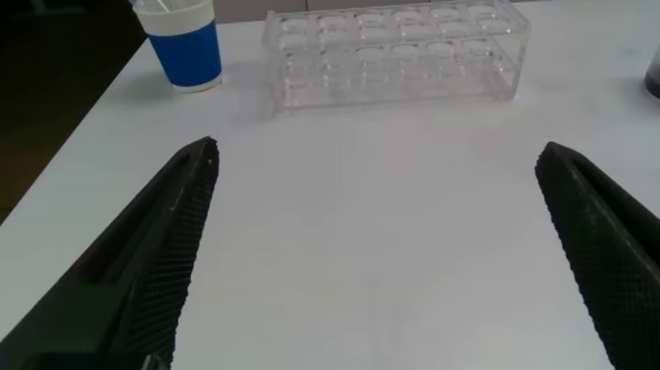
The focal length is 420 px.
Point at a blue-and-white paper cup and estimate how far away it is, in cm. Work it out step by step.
Location: (179, 29)
Opposite edges: (152, 43), (216, 35)
Span in pixels = √((216 - 152)² + (43 - 35)²) = 64 px
Real span ≈ 6.2 cm
Distance from the camera = focal length × real span / span in pixels = 420 × 6.2 / 64 = 40.7 cm
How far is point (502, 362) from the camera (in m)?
0.219
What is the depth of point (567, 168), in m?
0.103
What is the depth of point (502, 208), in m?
0.302
